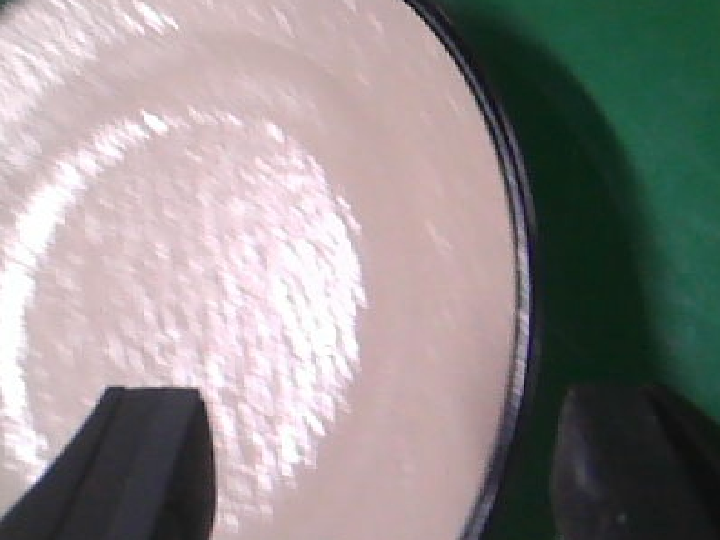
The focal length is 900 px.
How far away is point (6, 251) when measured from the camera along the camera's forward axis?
274mm

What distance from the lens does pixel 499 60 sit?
24.5 centimetres

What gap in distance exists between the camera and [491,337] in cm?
19.5

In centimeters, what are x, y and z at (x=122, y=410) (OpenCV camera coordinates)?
(-2.6, 1.6, 10.2)

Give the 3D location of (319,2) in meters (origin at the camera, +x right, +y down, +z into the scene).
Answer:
(-0.010, -0.067, 0.220)

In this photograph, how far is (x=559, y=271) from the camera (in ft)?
0.761

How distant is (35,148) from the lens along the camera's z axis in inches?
10.64

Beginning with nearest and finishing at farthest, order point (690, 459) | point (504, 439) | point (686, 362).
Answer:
1. point (690, 459)
2. point (504, 439)
3. point (686, 362)

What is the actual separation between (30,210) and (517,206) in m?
0.158

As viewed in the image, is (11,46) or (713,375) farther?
(11,46)

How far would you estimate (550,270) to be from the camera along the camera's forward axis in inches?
9.17

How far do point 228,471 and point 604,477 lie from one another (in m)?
0.162

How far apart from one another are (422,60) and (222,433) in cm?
11.2

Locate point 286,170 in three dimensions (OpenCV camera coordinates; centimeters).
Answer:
(-2.0, -2.7, 24.2)

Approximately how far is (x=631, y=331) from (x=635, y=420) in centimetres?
12.9

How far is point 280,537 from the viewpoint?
0.755ft

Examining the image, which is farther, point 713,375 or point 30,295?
point 30,295

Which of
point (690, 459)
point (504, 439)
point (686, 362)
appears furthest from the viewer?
point (686, 362)

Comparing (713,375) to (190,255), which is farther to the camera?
(190,255)

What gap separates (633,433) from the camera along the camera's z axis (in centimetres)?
9.7

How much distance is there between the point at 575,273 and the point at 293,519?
0.094m

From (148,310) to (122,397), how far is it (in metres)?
0.160

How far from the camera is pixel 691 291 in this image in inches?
8.56
